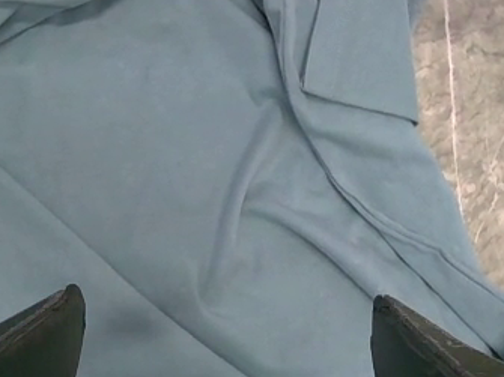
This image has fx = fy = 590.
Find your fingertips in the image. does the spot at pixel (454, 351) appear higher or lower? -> lower
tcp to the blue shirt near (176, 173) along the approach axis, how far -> about 0.152 m
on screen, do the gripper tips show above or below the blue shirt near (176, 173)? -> below
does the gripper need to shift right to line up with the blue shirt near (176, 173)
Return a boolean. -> false
